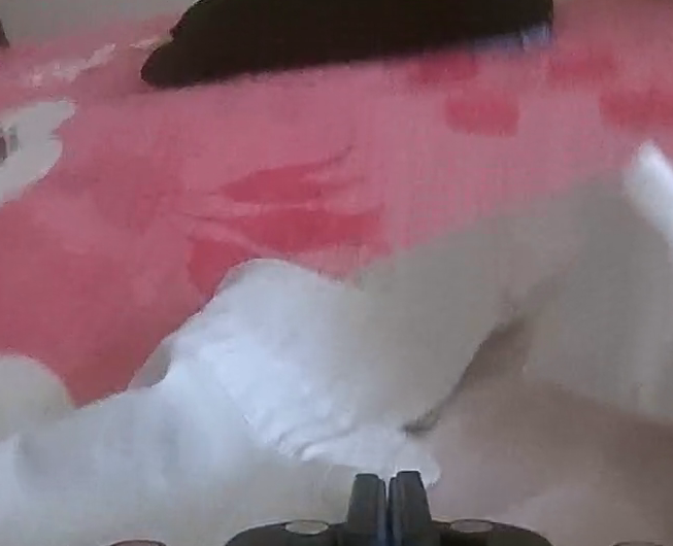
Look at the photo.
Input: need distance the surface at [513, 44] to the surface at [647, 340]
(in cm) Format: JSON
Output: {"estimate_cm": 32.4}
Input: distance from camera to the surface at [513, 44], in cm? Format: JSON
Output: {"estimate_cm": 46.4}
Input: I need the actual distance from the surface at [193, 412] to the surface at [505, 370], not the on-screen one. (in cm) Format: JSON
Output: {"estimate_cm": 9.4}
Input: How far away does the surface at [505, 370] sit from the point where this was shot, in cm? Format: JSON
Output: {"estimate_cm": 22.7}
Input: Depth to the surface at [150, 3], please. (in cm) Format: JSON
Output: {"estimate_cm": 178.1}
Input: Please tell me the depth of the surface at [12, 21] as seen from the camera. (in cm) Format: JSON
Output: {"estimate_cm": 197.7}
